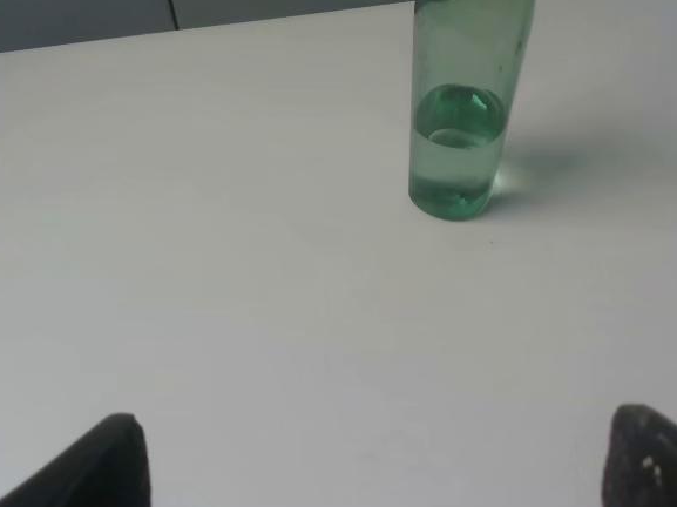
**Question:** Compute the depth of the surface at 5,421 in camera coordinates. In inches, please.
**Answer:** 15.4 inches

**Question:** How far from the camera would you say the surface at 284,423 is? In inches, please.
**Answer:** 15.3 inches

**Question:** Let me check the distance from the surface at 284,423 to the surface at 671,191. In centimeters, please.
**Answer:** 32.3 centimeters

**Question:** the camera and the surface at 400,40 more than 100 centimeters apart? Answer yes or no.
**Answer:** no

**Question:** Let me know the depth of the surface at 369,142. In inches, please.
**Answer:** 21.4 inches

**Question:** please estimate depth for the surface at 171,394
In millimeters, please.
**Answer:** 401 millimeters

